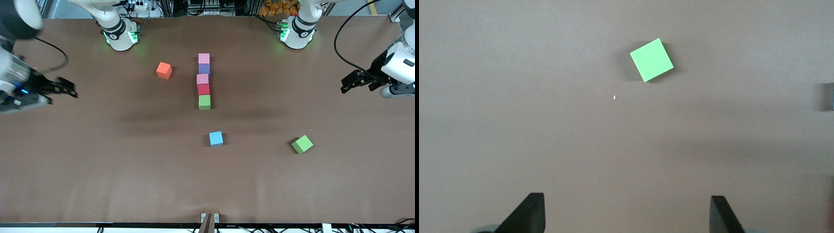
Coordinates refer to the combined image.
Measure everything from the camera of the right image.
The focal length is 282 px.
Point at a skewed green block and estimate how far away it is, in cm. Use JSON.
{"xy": [652, 60], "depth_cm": 51.9}
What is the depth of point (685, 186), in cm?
61.5
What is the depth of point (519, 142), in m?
0.599
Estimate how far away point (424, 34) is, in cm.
56.8
